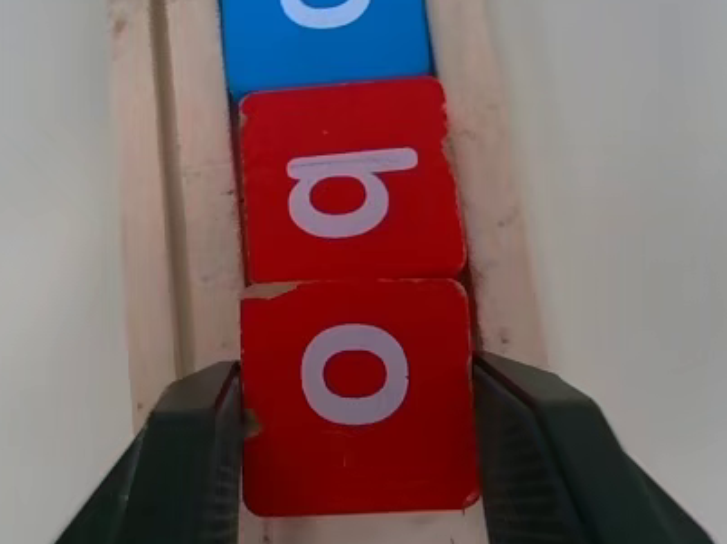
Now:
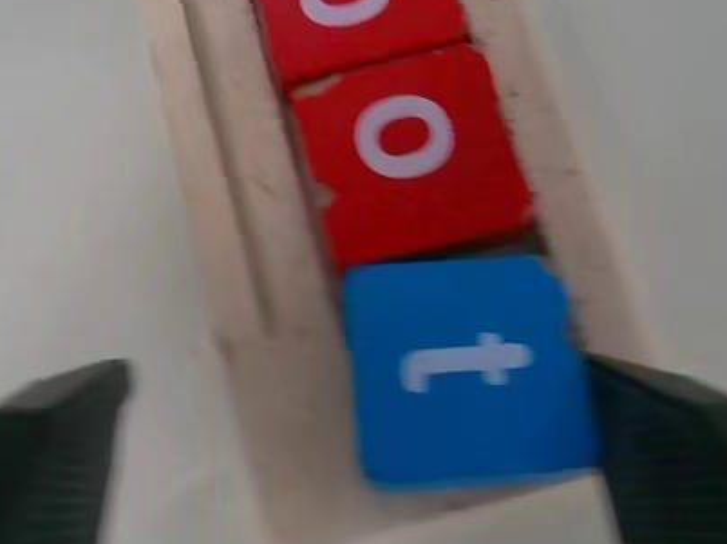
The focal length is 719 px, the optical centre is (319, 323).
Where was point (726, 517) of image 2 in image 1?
on the gripper
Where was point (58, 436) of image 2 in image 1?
on the gripper
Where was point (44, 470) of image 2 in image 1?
on the gripper
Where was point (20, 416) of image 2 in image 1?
on the gripper
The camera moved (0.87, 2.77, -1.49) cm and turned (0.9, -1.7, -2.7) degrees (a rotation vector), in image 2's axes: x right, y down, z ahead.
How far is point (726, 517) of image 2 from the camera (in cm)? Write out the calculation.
Same point in image 1: it moves with the camera, so can't triangulate
Estimated depth ≈ 6.7 cm
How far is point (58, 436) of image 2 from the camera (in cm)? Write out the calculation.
Same point in image 1: it moves with the camera, so can't triangulate
Estimated depth ≈ 7.4 cm
